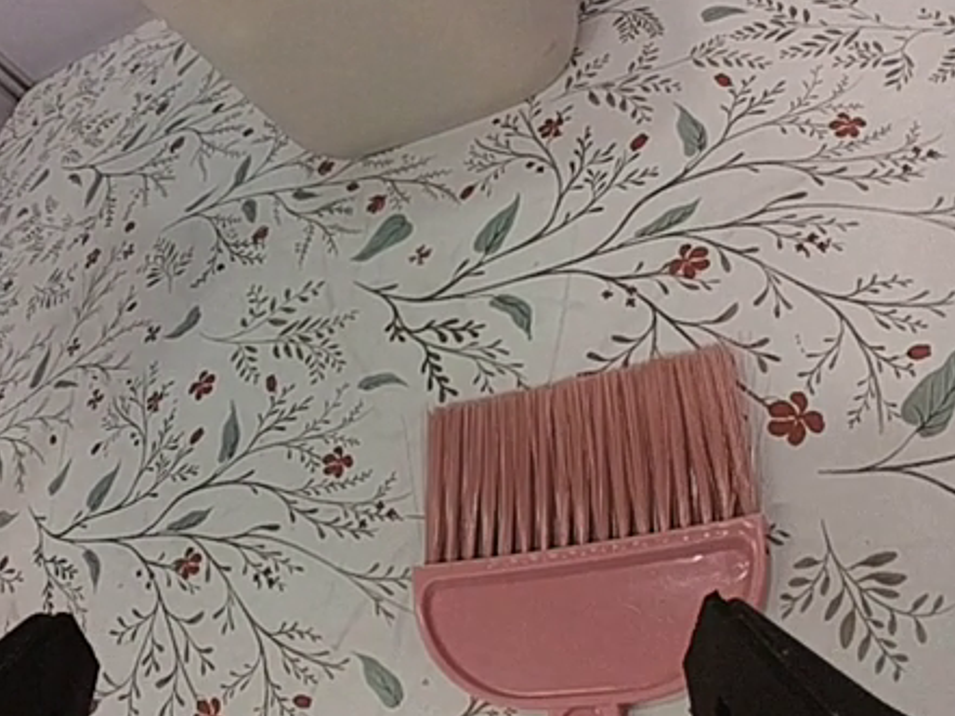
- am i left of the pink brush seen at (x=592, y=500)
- Yes
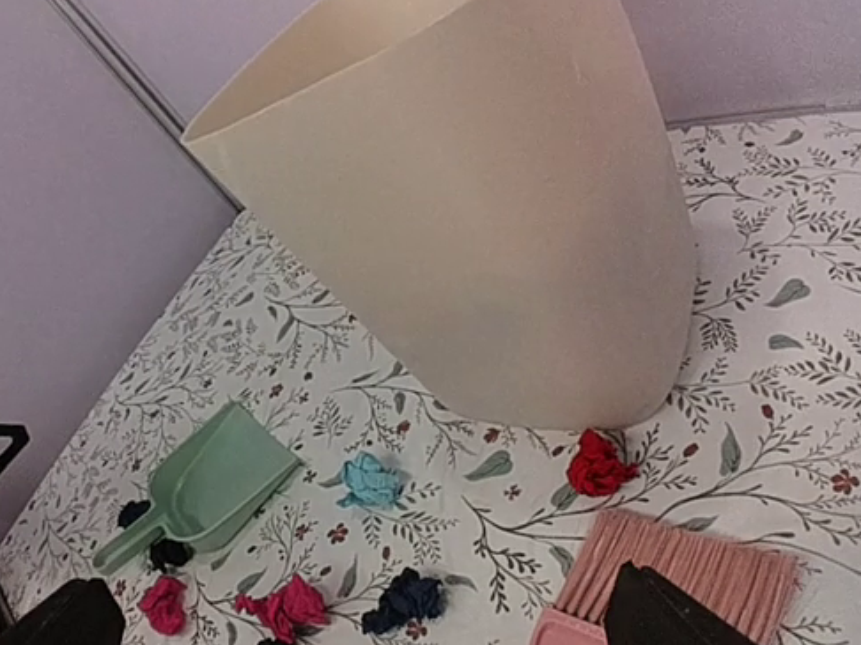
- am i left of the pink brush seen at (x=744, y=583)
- Yes
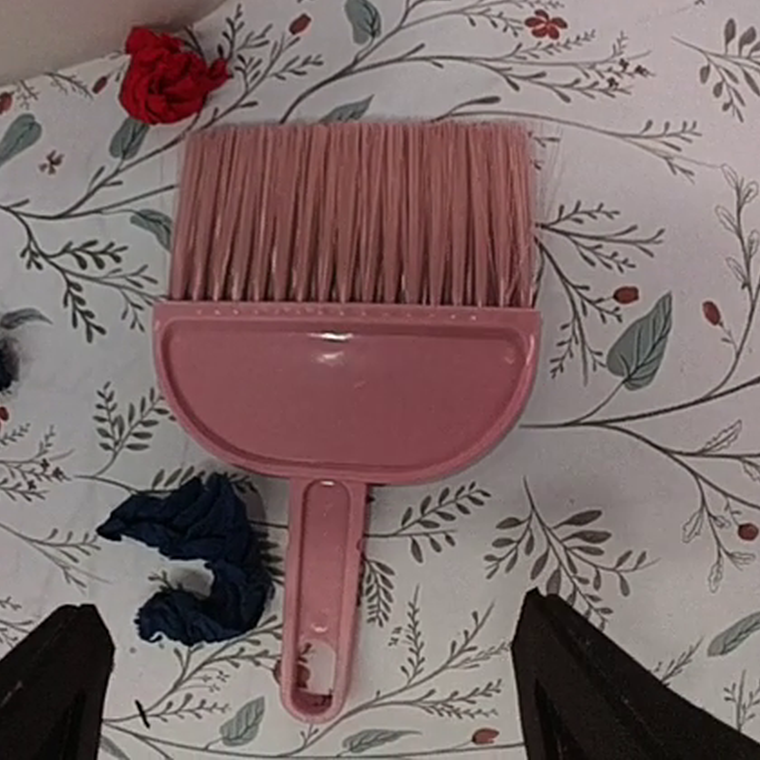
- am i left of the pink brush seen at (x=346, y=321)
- Yes
